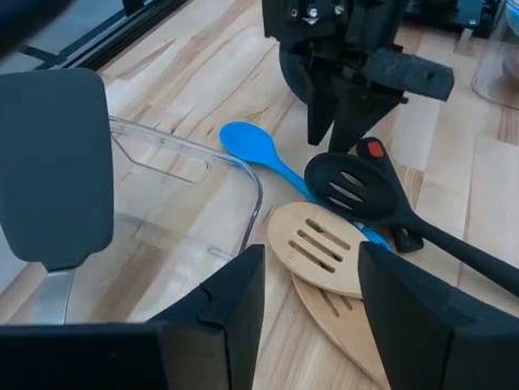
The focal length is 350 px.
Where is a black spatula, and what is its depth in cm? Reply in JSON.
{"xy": [43, 163], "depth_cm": 21.5}
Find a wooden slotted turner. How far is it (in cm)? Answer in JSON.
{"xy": [313, 244], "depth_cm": 27.7}
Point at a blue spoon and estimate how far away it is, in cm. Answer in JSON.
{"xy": [250, 141], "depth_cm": 34.6}
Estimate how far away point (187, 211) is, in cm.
31.1
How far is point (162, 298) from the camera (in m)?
0.264
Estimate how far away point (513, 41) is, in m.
0.398
